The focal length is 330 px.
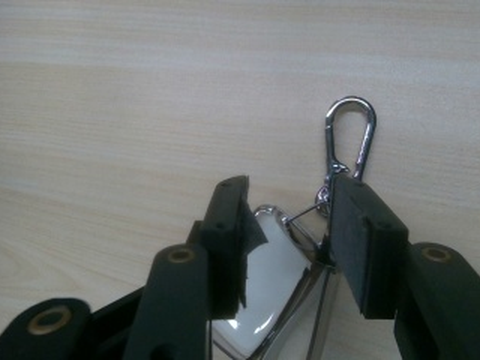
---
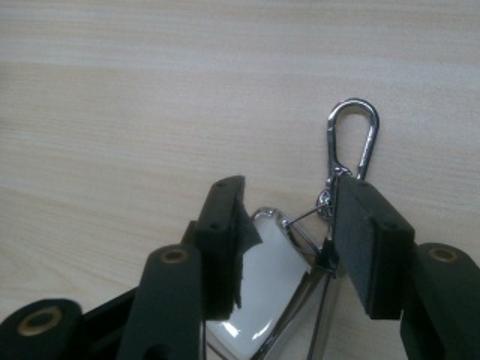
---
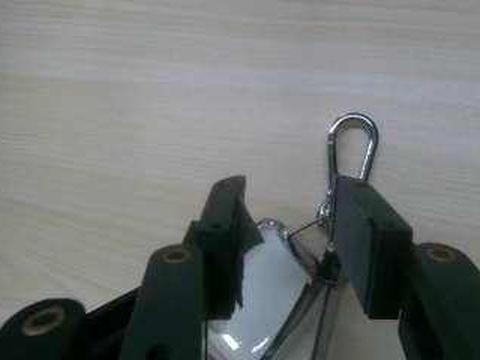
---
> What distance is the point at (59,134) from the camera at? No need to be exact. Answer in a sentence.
It's 20cm away.
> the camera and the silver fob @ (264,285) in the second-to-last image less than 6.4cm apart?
No.
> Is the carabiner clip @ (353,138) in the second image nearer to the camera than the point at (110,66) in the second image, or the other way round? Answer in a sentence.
The carabiner clip @ (353,138) in the second image is nearer.
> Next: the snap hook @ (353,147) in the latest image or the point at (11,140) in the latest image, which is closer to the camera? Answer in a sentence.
That would be the snap hook @ (353,147) in the latest image.
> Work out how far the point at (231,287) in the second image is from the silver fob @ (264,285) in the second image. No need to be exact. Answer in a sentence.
It comes to 7cm.
